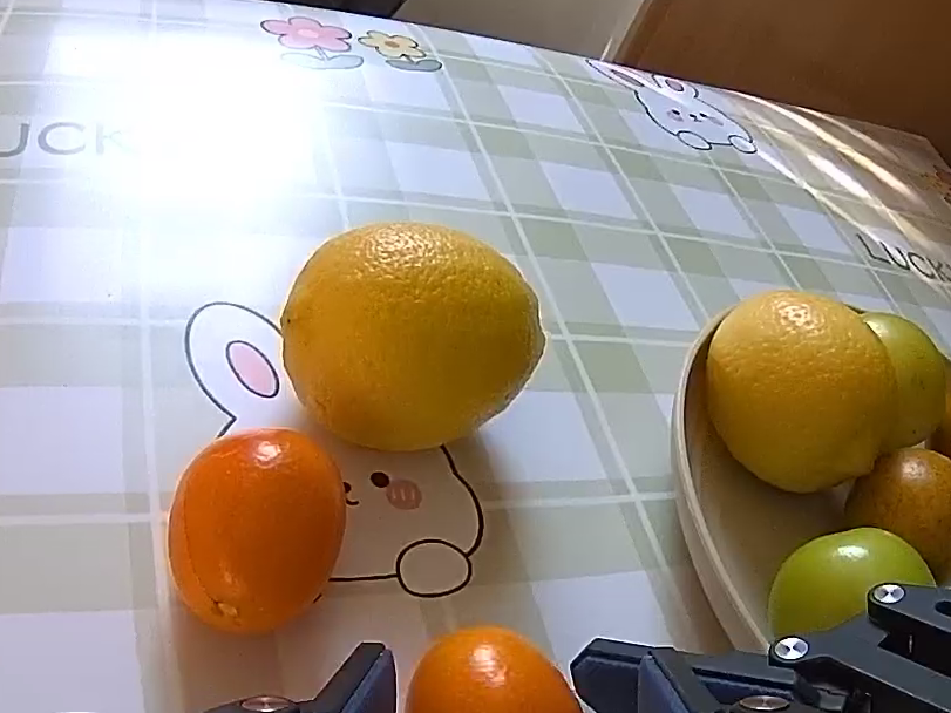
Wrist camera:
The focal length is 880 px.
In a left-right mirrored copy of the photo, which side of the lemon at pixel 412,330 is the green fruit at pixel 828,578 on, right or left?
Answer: left
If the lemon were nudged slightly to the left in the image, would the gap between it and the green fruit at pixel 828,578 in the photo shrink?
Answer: no
